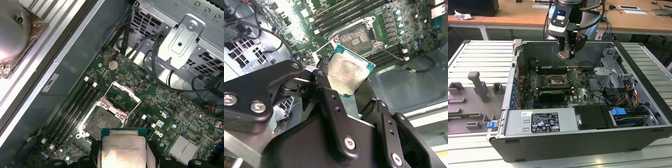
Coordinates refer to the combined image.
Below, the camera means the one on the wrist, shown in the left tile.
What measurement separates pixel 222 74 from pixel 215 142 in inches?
5.67

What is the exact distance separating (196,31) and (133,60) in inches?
5.28

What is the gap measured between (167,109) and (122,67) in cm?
12.7

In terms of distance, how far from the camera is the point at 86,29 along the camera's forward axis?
0.20 m

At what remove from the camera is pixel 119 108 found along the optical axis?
32.3cm

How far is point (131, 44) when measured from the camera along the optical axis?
13.80 inches

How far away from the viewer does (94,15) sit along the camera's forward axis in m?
0.19

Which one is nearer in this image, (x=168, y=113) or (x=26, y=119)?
(x=26, y=119)

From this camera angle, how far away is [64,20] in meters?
0.37

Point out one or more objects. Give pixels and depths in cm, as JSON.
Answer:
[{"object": "cpu", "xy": [121, 156], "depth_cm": 15.1}]

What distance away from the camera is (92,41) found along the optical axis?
0.847 ft

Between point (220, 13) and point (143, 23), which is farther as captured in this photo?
point (143, 23)

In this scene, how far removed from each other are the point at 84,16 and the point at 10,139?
19.5cm

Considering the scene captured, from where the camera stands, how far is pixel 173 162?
0.10 metres

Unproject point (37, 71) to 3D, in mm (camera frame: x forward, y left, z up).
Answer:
(182, 86, 14)

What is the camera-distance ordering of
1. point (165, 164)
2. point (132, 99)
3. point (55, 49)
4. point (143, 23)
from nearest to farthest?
point (165, 164) → point (55, 49) → point (143, 23) → point (132, 99)

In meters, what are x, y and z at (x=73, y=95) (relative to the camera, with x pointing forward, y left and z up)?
(0.328, 0.079, -0.024)

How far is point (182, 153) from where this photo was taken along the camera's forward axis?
0.30 metres
